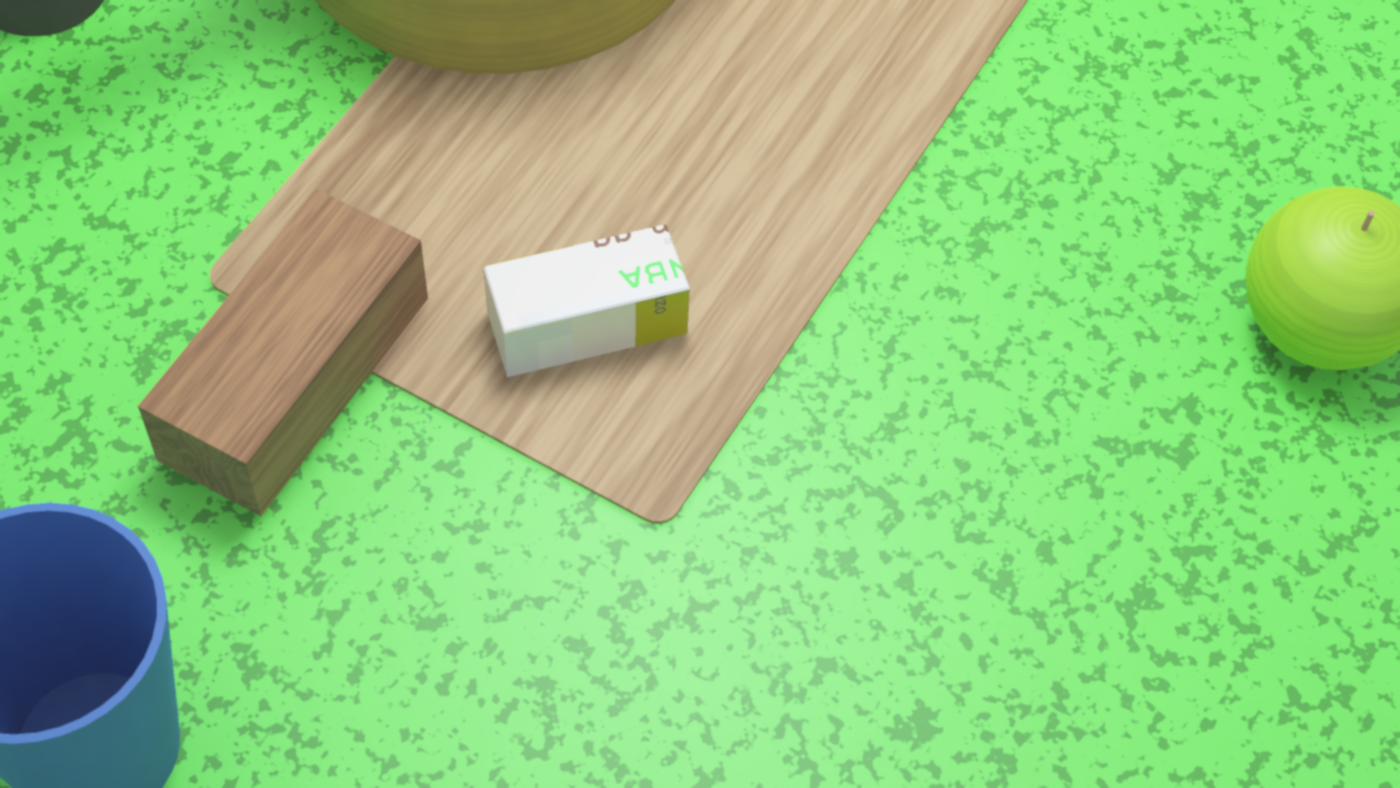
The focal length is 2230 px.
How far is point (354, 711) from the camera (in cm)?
81.3
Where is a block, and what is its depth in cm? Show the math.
Pixel: (286, 352)
Edges: (188, 476), (382, 222)
Size in pixels = sqrt((382 - 188)^2 + (476 - 222)^2) = 320 px
True size ≈ 12.4 cm
Distance = focal length * true size / size in pixels = 2230 * 12.4 / 320 = 86.4 cm
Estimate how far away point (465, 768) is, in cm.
80.3
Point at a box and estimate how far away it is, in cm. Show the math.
Pixel: (587, 300)
Edges: (491, 322), (684, 276)
Size in pixels = sqrt((684 - 491)^2 + (322 - 276)^2) = 198 px
True size ≈ 7.8 cm
Distance = focal length * true size / size in pixels = 2230 * 7.8 / 198 = 87.8 cm
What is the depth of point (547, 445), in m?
0.87
